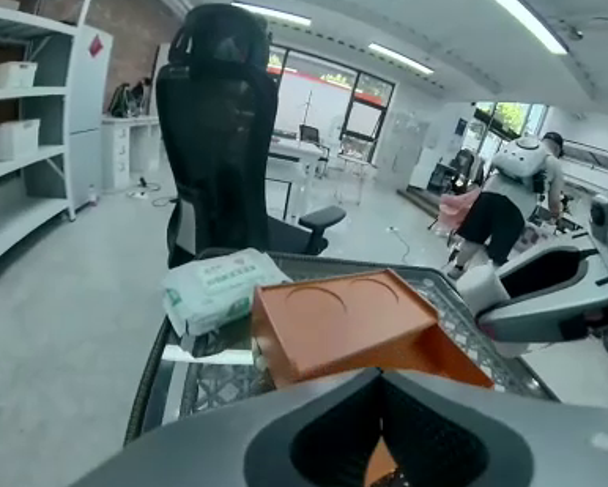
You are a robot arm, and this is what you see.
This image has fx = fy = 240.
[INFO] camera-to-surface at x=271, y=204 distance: 2.820 metres
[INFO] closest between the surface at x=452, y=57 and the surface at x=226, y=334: the surface at x=226, y=334
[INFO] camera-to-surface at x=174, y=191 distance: 2.711 metres
